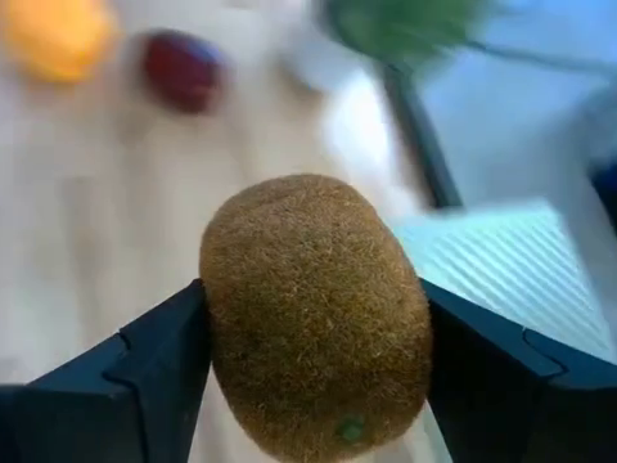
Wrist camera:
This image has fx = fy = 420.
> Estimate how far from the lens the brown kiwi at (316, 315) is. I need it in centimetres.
about 8.2 cm
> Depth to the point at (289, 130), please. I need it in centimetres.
about 46.5 cm
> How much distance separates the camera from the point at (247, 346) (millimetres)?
about 83 mm
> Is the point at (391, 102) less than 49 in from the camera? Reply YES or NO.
YES
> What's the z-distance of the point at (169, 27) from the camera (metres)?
about 0.432 m
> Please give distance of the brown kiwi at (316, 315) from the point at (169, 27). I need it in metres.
about 0.447 m
